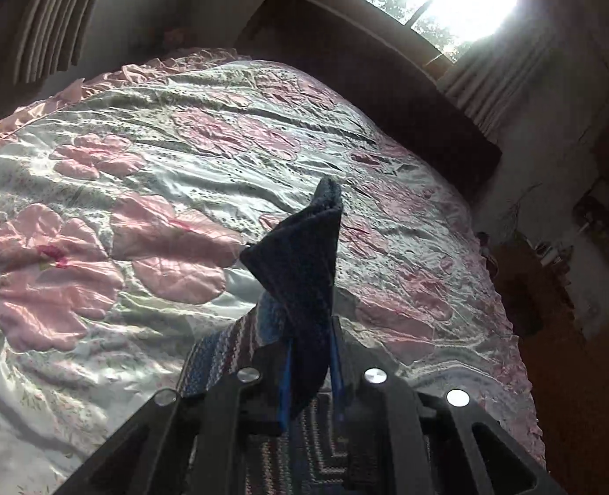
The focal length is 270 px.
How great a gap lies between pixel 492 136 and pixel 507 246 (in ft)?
3.335

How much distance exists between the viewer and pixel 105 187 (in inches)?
13.04

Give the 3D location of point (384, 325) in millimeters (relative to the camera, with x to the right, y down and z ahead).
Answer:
(156, 152, 498)

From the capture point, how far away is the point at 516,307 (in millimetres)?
1534

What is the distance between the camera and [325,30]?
1.117m

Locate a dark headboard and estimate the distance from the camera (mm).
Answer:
[379, 72], 1226 mm

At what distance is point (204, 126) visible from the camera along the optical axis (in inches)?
23.07

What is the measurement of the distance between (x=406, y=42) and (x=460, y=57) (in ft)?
1.041

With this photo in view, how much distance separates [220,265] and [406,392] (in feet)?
1.158

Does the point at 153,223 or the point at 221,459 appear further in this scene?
the point at 153,223

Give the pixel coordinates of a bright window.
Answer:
[433, 1]

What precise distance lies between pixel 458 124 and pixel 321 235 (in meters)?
1.707

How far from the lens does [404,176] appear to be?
1.138 meters

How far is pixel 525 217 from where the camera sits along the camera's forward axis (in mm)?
1692

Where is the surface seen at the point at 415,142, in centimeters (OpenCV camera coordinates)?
(64.5, -62.4, 141.7)

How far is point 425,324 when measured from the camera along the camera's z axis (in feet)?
1.824

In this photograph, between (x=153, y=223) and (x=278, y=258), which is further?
(x=153, y=223)

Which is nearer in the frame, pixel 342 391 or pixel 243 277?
pixel 342 391

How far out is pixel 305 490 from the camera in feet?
0.702

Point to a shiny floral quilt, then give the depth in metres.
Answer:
(133, 216), 0.335 metres
